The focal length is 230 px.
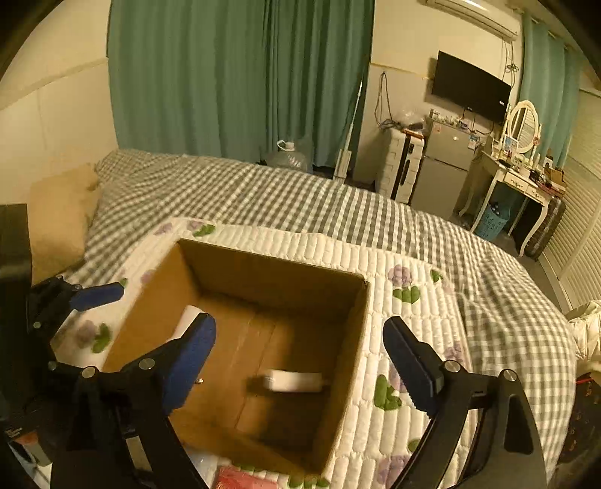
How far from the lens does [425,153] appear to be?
141.1 cm

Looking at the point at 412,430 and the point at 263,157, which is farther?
the point at 263,157

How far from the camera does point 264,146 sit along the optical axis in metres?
2.14

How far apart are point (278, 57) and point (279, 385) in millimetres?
2365

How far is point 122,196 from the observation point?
1.275 ft

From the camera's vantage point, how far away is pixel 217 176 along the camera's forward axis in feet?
1.70

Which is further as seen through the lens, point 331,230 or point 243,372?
point 331,230

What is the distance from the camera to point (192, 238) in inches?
15.19

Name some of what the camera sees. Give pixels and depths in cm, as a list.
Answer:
- flat white rectangular charger (292, 380): 21.6 cm
- ribbed white quilt (412, 263): 35.7 cm

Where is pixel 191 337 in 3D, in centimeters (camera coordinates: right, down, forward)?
(-4.6, 3.6, 8.5)

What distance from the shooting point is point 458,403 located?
4.9cm

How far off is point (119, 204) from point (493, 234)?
2290 mm

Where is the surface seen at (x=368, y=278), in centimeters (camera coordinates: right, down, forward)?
(10.2, 4.0, 33.7)

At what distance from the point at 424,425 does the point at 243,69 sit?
209.8 cm

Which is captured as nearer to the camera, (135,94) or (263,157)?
(135,94)

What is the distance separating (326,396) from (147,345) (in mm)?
212

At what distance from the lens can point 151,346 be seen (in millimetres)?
214

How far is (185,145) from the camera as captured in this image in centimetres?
117.9
